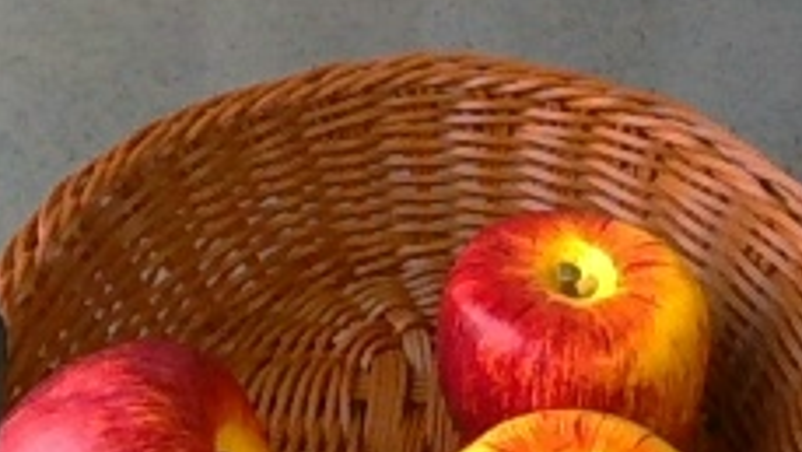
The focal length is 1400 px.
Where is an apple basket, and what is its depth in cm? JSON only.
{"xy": [278, 226], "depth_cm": 43.4}
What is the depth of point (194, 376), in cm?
31.3
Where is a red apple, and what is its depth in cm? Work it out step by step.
Location: (576, 310)
Endpoints: (439, 319), (708, 332)
Size in pixels = √((708 − 439)² + (332 − 319)²) = 269 px
Physical size ≈ 6.6 cm
Depth = focal length × physical size ÷ size in pixels = 1400 × 6.6 ÷ 269 = 34.3 cm
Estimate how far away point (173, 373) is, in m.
0.31
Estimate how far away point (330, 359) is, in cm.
40.9
